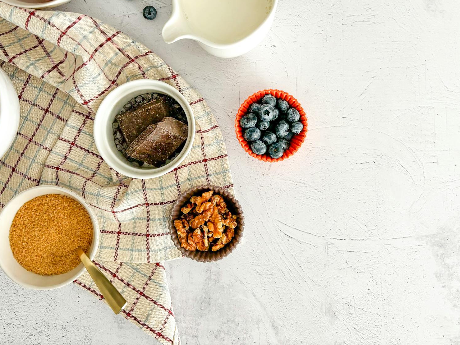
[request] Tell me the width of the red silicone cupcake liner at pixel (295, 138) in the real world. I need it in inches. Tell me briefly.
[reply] 2.7 inches wide.
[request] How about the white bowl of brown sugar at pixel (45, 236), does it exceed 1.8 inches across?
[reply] Yes
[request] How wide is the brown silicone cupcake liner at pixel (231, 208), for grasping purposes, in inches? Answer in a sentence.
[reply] My estimate is 2.7 inches.
